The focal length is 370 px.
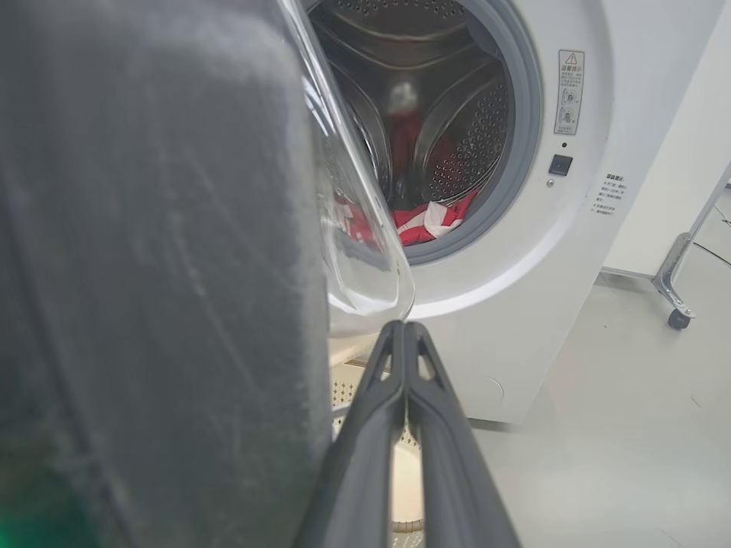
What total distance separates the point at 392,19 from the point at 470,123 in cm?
20.3

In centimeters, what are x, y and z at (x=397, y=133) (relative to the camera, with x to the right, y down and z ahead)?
(5.8, -23.8, 63.2)

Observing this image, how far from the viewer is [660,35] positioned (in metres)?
0.287

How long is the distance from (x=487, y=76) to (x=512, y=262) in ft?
1.050

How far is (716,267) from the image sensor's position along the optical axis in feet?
4.154

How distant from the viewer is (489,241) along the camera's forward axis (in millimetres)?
431

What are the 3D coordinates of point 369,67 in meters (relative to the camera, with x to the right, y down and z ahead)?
(0.008, -0.314, 0.562)

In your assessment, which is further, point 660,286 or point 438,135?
point 660,286

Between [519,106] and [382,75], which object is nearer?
[519,106]

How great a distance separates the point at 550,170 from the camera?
0.377 meters

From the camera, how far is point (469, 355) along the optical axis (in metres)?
0.508

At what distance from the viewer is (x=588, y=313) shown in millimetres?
919

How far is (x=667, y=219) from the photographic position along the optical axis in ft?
2.973

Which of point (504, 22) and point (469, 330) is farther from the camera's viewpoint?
point (469, 330)

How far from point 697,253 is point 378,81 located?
5.079ft

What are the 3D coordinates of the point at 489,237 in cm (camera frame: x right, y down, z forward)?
(14.9, -4.1, 42.9)

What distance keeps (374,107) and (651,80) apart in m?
0.395

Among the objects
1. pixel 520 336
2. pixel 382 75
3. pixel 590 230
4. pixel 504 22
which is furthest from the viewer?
pixel 382 75

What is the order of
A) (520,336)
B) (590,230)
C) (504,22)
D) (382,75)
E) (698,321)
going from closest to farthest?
(504,22) < (590,230) < (520,336) < (382,75) < (698,321)

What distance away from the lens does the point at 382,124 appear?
0.622m

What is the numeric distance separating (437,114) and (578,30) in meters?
0.309

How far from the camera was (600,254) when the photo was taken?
40.5cm

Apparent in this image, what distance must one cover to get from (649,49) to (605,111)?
60mm
